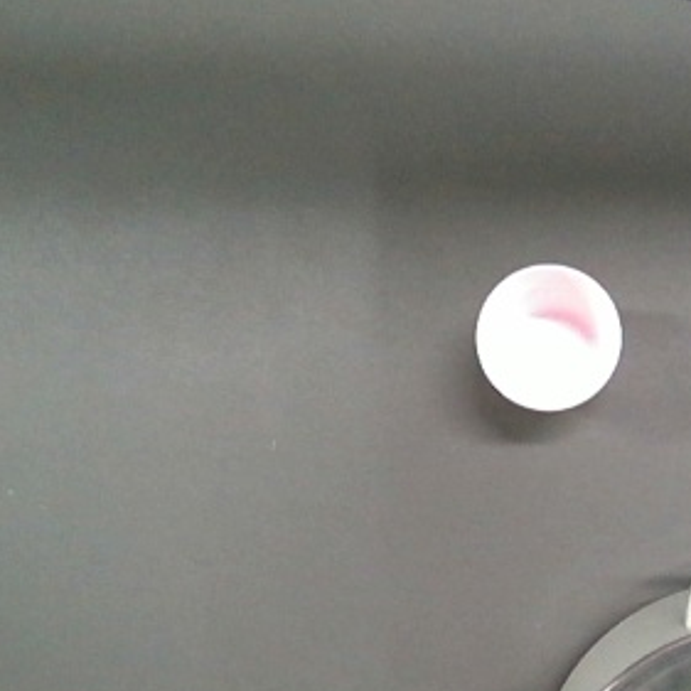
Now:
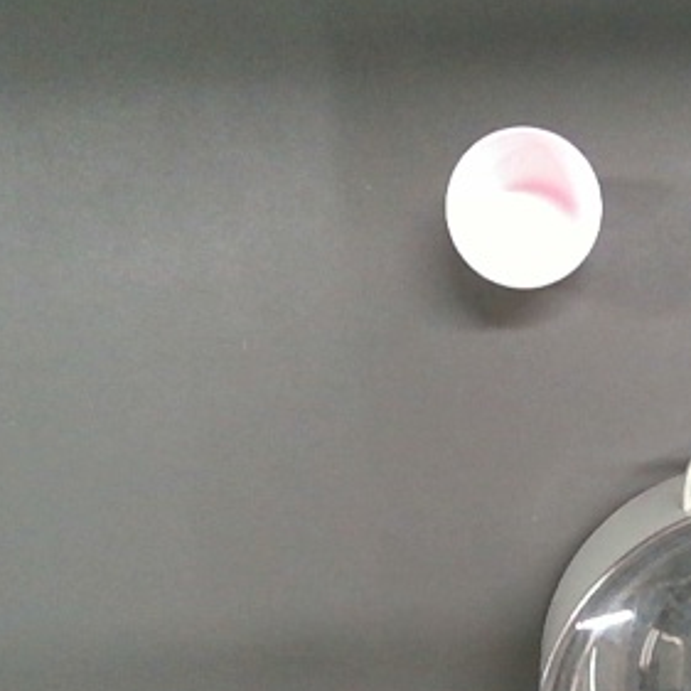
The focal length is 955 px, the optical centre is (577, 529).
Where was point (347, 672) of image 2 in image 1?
out of view
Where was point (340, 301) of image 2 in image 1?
[368, 410]
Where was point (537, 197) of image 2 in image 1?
[560, 325]
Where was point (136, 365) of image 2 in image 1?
[168, 459]
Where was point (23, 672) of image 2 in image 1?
out of view
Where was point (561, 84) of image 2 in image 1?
[588, 224]
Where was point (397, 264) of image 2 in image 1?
[424, 378]
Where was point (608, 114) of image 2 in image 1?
[629, 253]
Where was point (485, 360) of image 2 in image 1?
[502, 472]
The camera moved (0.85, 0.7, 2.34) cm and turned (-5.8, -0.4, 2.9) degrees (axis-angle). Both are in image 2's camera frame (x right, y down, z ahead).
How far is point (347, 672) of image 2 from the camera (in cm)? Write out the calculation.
Match in image 1: out of view, so can't triangulate
Depth ≈ 60.0 cm
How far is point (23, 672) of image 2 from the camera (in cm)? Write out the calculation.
Match in image 1: out of view, so can't triangulate
Depth ≈ 60.4 cm
